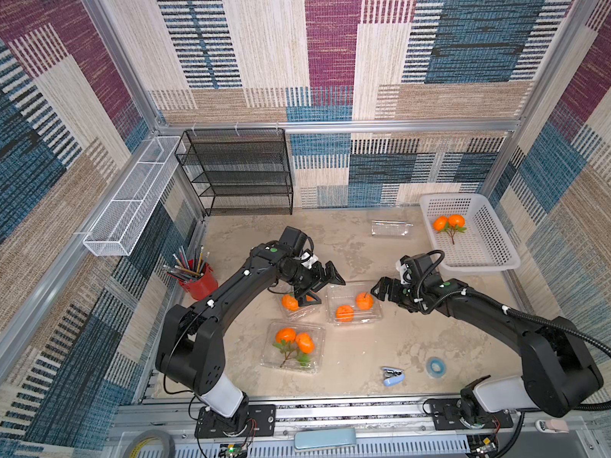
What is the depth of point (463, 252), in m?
1.077
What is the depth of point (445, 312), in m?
0.642
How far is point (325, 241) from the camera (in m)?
1.127
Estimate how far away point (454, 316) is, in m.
0.622
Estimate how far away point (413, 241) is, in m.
1.109
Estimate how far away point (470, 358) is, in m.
0.848
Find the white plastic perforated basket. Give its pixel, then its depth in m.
(468, 233), 1.139 m
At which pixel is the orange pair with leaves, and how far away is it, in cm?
(451, 223), 111.8 cm
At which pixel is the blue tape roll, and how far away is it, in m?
(436, 368), 0.830 m
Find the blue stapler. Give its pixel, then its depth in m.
(395, 376), 0.803 m
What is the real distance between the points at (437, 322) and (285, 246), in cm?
56.8
